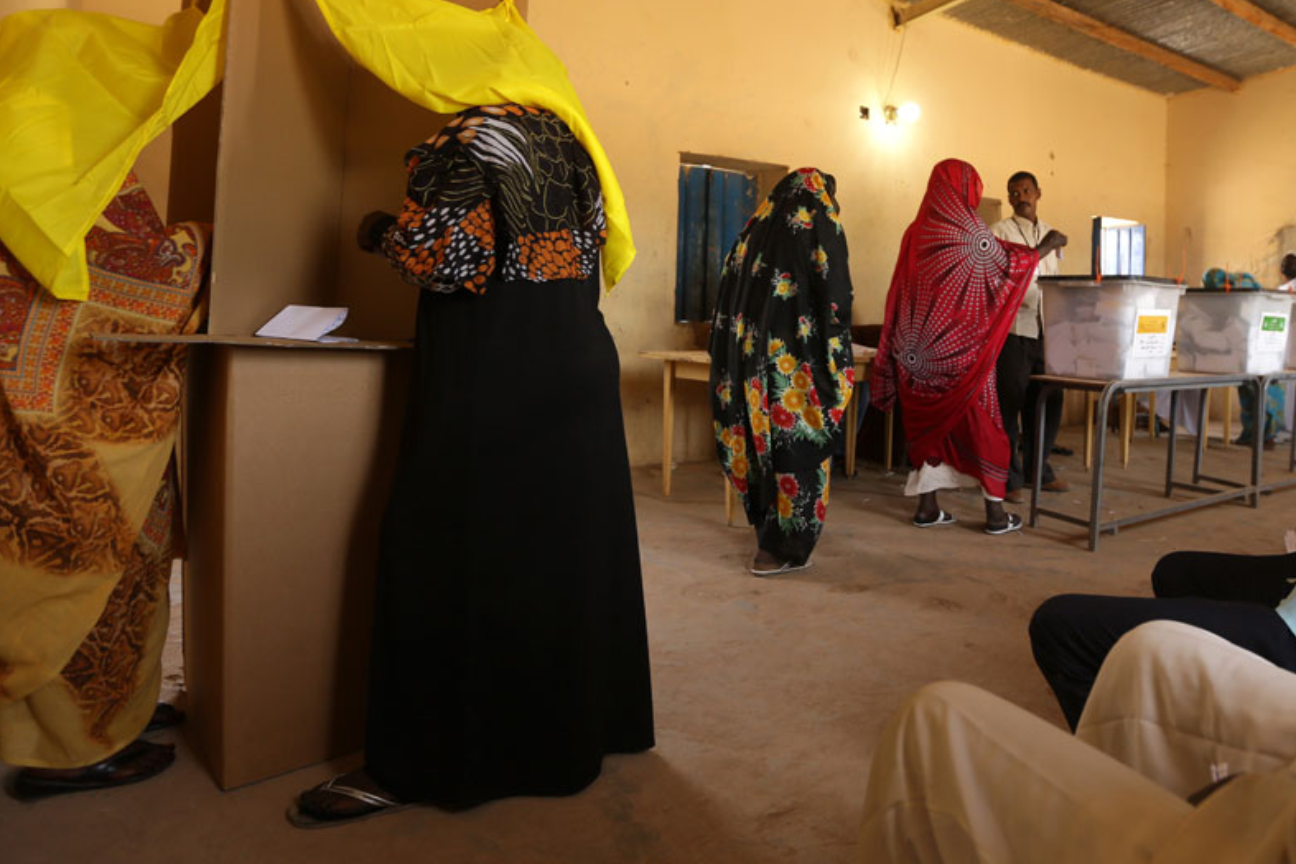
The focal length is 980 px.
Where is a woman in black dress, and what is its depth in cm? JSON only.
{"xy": [471, 501], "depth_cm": 168.4}
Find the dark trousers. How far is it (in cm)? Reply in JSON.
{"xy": [1174, 599], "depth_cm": 153.8}
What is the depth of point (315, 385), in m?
1.794
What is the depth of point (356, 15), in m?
1.676
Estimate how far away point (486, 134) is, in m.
1.646
